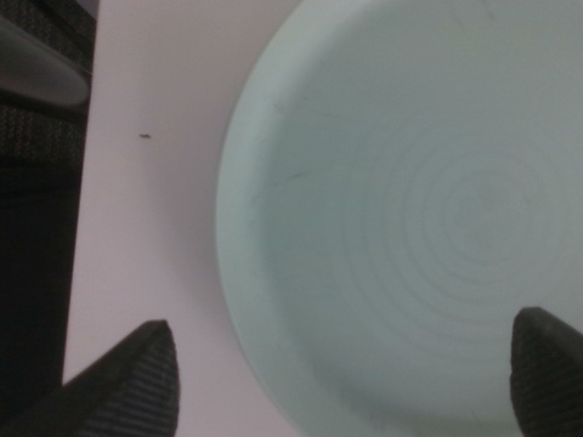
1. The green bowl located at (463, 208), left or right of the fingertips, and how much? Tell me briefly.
That's 4.3 cm right.
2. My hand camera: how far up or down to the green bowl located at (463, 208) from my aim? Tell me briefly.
About 0.3 cm up.
